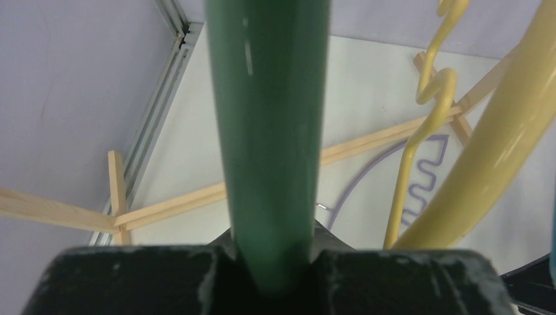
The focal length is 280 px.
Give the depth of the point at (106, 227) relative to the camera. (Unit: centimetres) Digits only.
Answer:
41.8
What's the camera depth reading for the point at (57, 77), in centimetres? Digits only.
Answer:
38.8
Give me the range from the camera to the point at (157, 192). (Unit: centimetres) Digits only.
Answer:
48.2
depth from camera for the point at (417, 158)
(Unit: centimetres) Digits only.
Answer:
47.8
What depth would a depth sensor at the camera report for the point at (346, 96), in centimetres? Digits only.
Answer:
52.4
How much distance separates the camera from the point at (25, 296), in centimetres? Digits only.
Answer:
40.8
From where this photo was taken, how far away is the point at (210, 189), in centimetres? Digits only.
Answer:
43.3
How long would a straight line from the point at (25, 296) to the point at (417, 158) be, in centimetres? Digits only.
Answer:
63.7
